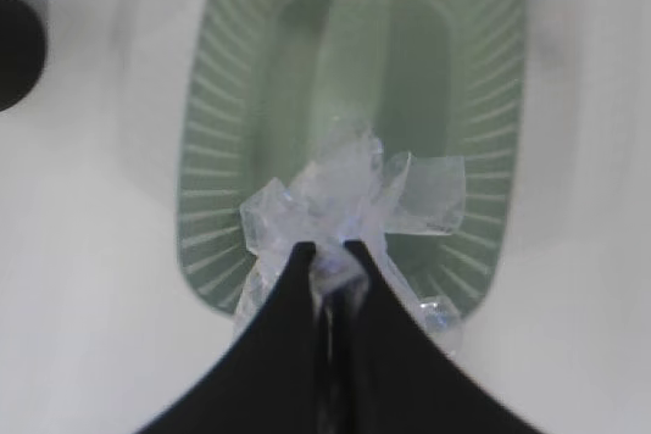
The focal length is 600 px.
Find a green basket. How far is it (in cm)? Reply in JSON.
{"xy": [366, 1], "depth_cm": 37.3}
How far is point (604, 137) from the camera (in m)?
0.360
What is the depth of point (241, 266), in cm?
31.6
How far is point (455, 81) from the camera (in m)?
0.366
